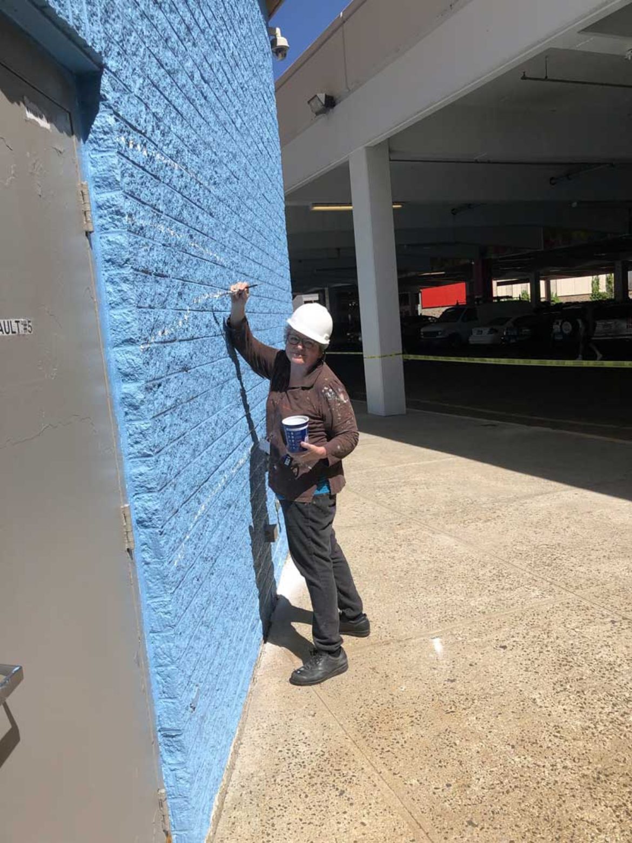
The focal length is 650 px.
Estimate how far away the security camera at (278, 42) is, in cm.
631.2
